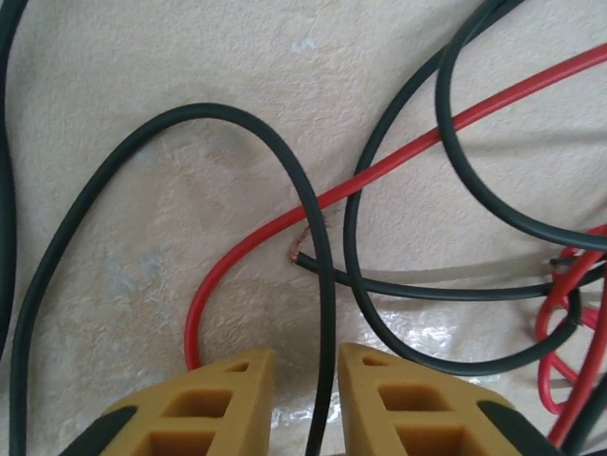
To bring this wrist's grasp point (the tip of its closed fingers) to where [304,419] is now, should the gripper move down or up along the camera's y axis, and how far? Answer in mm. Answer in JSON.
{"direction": "down", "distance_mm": 20}

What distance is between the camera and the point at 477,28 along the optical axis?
8.9 cm

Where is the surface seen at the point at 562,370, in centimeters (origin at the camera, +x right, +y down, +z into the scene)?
(8.1, 4.4, 11.2)

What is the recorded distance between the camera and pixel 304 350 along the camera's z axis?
99mm

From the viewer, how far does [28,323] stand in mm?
82

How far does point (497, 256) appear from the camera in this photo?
10.4cm

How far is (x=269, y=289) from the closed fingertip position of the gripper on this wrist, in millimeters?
20

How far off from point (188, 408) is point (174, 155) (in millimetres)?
54

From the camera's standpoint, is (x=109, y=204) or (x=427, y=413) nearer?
(x=427, y=413)

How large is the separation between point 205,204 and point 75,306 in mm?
39

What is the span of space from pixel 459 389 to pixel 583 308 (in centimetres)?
7.2

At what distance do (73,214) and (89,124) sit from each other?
0.020 m

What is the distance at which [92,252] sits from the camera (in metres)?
0.085

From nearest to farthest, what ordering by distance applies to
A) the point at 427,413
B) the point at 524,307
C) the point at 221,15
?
1. the point at 427,413
2. the point at 221,15
3. the point at 524,307

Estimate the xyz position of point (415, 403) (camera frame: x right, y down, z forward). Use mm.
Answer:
(23, 35, 73)

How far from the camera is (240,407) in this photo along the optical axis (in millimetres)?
64

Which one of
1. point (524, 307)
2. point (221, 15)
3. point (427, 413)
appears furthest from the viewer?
point (524, 307)

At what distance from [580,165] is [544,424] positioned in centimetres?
8.2

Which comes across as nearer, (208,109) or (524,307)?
(208,109)

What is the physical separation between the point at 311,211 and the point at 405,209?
35 mm

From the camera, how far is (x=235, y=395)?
68mm

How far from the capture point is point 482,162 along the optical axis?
0.324 feet

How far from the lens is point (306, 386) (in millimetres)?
101

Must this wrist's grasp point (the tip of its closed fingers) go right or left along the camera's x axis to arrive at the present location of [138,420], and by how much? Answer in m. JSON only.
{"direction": "left", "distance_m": 0.027}

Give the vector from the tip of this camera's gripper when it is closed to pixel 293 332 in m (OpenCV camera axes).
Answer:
(-0.002, -0.006, 0.004)

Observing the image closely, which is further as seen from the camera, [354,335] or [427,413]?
[354,335]

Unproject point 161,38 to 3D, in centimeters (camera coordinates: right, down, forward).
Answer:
(-3.0, -4.1, 8.1)
